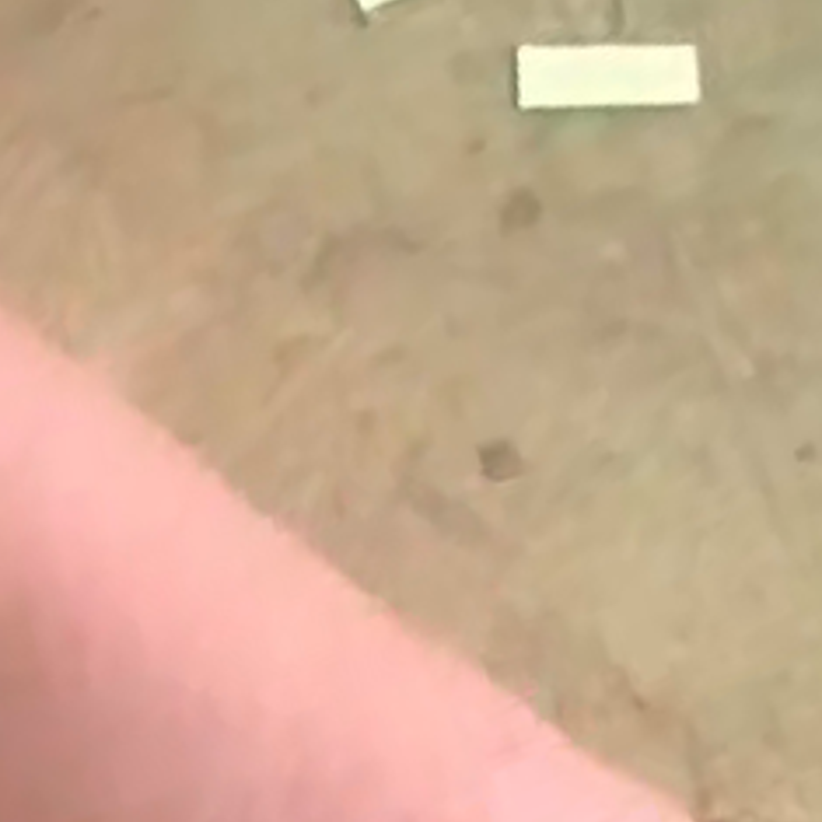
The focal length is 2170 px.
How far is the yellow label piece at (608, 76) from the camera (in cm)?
33.3
